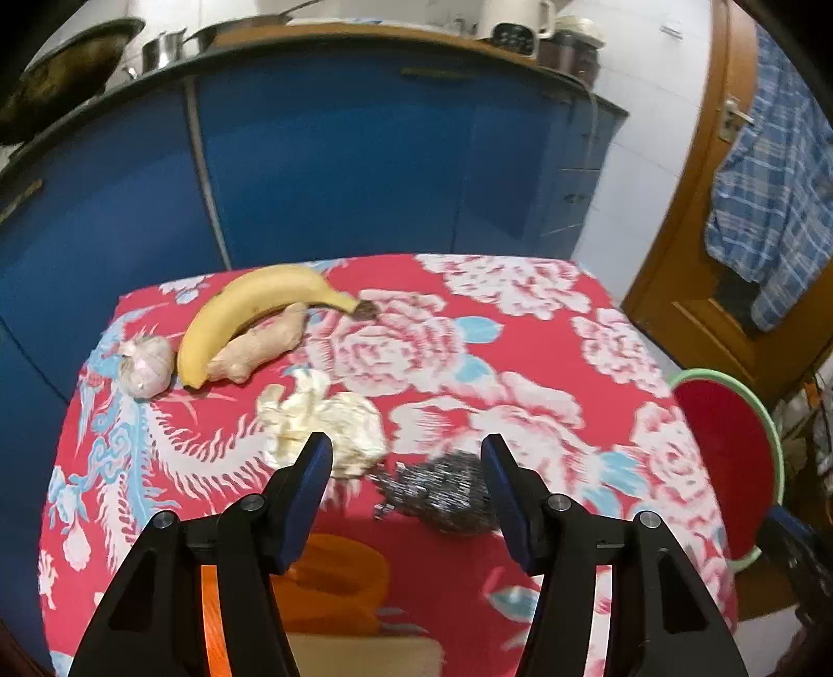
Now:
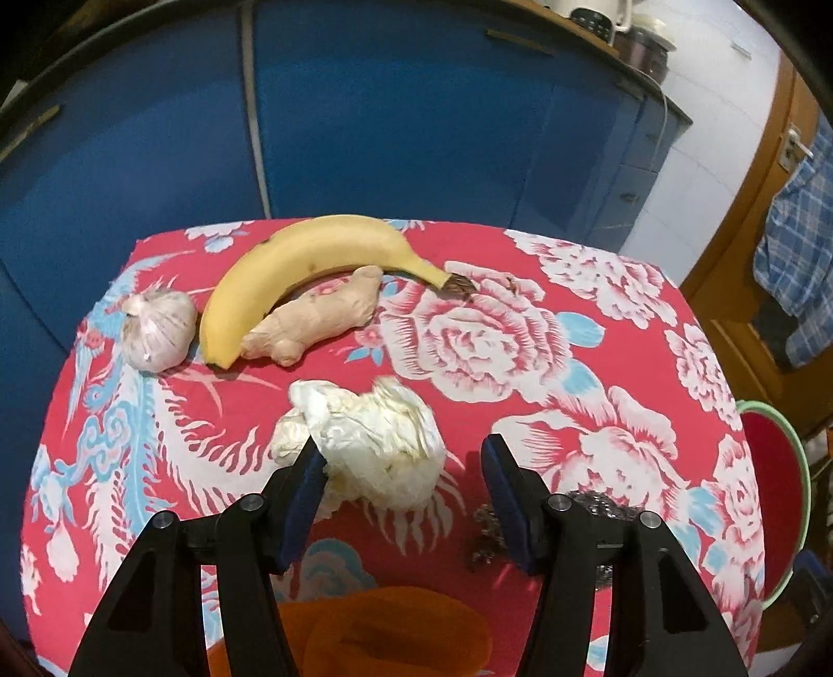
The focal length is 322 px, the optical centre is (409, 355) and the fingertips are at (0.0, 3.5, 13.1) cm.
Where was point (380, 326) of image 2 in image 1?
[307, 348]
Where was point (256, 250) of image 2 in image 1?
[214, 300]
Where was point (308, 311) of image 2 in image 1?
[252, 342]
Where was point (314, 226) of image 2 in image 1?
[255, 277]
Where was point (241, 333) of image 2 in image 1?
[206, 362]
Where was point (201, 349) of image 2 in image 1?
[179, 377]
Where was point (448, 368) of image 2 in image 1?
[357, 373]
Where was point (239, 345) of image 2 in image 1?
[205, 371]
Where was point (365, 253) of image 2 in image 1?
[294, 294]
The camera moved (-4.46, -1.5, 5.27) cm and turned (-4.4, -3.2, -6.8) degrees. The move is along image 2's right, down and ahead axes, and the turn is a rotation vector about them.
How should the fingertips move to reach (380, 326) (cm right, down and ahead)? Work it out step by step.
Match in image 1: (307, 348)
Lens distortion: too large to triangulate
Depth by eye ≈ 18.1 cm
Right of the camera = (x - centre x) × depth / focal length = (380 - 409) × 18.1 / 322 = -1.6 cm
Down from the camera = (y - centre y) × depth / focal length = (326 - 355) × 18.1 / 322 = -1.6 cm
Offset = (right, down, depth) - fingertips = (-1.6, -1.6, 18.1) - (0.0, 3.5, 13.1) = (-1.6, -5.1, 5.0) cm
If I closed now, would that point be between the fingertips? no
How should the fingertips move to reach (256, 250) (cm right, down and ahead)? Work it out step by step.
Match in image 1: (214, 300)
Lens distortion: too large to triangulate
Depth by eye ≈ 16.3 cm
Right of the camera ≈ -8.8 cm
Down from the camera ≈ -6.0 cm
Offset = (right, down, depth) - fingertips = (-8.8, -6.0, 16.3) - (0.0, 3.5, 13.1) = (-8.8, -9.5, 3.2) cm
If I closed now, would that point be between the fingertips? no
